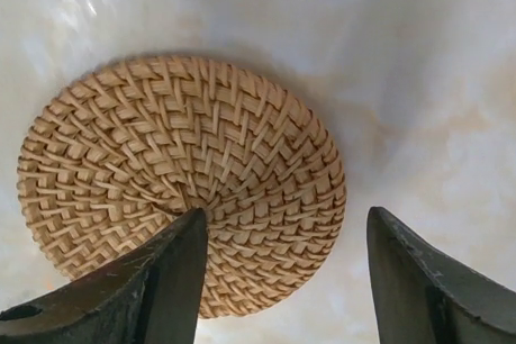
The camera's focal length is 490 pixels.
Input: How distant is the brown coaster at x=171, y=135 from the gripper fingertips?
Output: Estimated at 1.7 in.
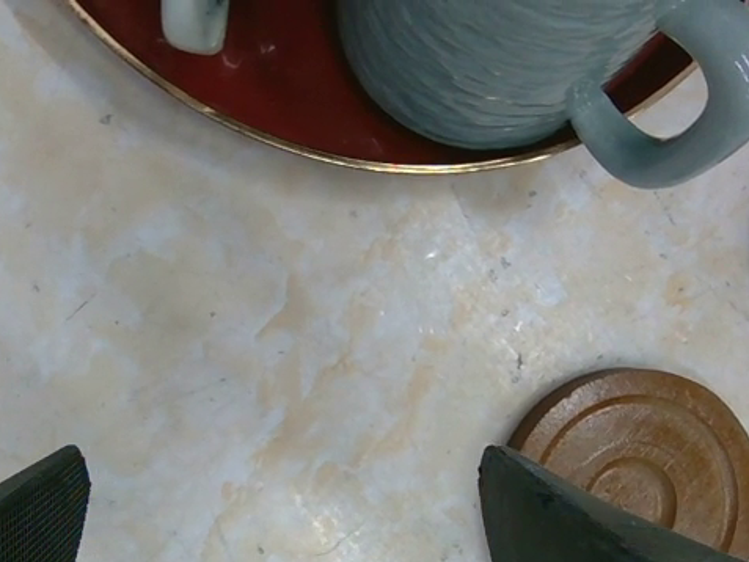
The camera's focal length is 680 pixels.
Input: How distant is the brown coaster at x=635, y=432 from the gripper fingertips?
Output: Estimated at 6.9 in.
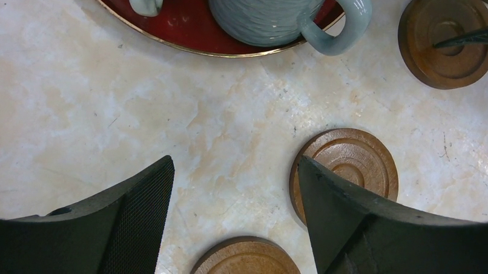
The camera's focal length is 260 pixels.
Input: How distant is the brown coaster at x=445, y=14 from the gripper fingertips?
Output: Estimated at 11.5 in.
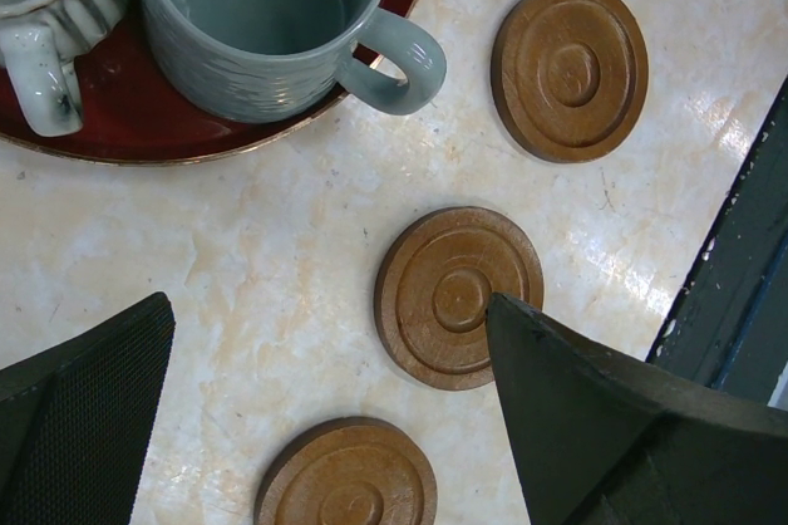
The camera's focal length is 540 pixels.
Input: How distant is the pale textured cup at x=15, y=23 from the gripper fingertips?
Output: Estimated at 5.7 in.
